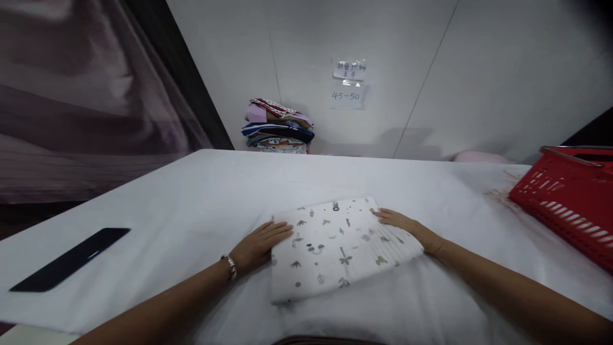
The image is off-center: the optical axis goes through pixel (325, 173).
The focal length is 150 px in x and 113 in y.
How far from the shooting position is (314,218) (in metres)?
0.41

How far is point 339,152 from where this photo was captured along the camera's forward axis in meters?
1.47

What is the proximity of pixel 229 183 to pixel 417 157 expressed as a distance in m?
1.66

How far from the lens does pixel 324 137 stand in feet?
4.36

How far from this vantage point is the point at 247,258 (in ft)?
0.98

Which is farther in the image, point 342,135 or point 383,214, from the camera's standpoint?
point 342,135

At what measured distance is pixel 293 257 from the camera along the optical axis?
31.5 centimetres

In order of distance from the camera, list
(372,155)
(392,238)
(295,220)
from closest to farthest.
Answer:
1. (392,238)
2. (295,220)
3. (372,155)

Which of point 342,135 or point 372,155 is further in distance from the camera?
point 372,155

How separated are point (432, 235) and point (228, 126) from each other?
1.51m

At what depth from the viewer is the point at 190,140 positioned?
1.37m

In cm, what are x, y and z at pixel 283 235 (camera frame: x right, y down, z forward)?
(-10.1, 19.8, 35.6)

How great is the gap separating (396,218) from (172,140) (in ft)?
5.79

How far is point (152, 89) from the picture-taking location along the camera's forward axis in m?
1.05

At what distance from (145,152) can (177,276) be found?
1452 millimetres

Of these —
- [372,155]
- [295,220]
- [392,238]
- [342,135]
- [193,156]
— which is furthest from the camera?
[372,155]

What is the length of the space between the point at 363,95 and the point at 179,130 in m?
1.53

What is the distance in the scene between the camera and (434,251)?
0.33m

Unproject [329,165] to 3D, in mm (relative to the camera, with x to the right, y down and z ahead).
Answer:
(20, -46, 739)

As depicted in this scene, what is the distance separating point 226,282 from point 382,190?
528 mm

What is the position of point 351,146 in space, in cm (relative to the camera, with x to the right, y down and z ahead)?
(25.5, -33.6, 144.5)

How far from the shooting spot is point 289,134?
1.25 m

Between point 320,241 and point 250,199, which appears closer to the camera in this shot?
point 320,241
